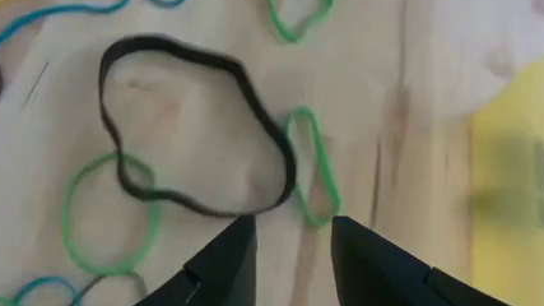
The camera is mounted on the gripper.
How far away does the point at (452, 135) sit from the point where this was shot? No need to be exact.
12in
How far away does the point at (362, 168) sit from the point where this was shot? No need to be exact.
11in
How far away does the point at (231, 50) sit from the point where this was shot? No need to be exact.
11in
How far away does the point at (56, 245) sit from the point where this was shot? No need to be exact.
8in
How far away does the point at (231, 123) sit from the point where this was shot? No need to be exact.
10in
